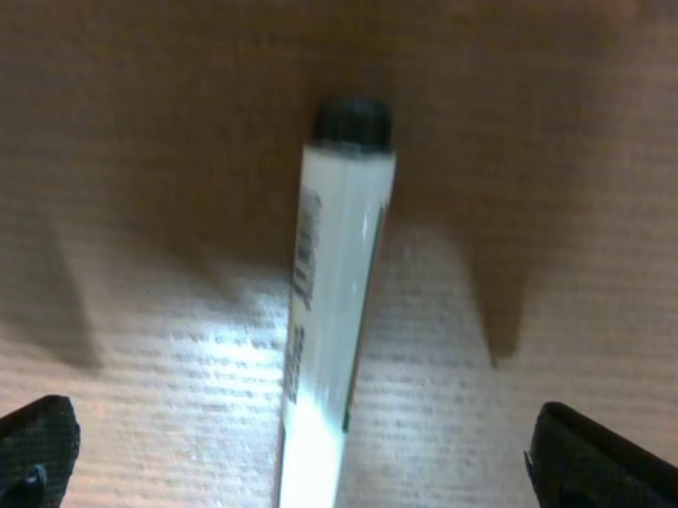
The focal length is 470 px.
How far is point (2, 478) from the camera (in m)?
0.074
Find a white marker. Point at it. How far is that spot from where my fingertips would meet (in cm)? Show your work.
Where the fingertips would meet: pixel (294, 425), depth: about 9.5 cm
White marker: pixel (349, 159), depth: about 7.8 cm
Forward = object depth - fingertip depth = 7.8 - 9.5 = -1.7 cm
Right of the fingertips: about 0.9 cm
Down from the fingertips: about -5.0 cm
Straight-line distance = sqrt(forward^2 + right^2 + down^2) = sqrt((-1.7)^2 + 0.9^2 + (-5.0)^2) = 5.4 cm
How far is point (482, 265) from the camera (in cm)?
10.2
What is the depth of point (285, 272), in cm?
10.2
